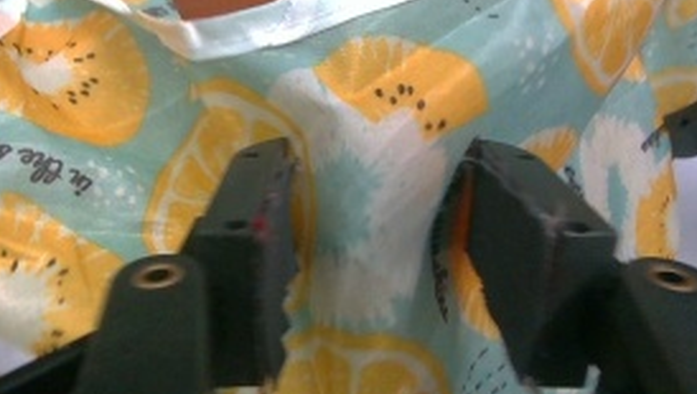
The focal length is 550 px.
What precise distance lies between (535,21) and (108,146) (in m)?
0.11

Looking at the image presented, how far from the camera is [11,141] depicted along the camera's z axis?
0.14 meters

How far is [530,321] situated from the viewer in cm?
7.9

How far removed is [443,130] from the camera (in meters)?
0.10

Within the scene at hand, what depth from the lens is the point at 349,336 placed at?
0.334 ft

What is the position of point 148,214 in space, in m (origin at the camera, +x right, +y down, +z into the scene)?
(-0.052, 0.005, 0.143)

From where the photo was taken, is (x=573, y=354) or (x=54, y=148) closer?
(x=573, y=354)

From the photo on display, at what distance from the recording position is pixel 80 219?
0.451ft

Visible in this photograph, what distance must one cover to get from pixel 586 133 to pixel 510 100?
0.06m

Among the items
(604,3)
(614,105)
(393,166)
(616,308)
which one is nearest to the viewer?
(616,308)

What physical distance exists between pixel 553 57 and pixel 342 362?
2.89 inches

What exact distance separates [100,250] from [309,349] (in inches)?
2.43

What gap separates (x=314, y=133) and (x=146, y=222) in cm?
6.7

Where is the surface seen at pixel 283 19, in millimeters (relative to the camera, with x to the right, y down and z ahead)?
(-12, -33, 100)

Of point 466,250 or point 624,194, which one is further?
point 624,194

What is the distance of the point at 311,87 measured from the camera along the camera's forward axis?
3.79 inches

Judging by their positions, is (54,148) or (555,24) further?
(54,148)

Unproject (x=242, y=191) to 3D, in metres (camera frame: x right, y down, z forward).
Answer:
(-0.016, -0.001, 0.085)

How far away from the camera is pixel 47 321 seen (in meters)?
0.12

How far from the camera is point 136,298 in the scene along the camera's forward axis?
0.06 metres

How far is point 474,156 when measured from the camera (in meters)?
0.10

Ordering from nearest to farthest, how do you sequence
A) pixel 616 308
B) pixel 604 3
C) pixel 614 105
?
pixel 616 308 < pixel 604 3 < pixel 614 105

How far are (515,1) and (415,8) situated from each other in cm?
2.2
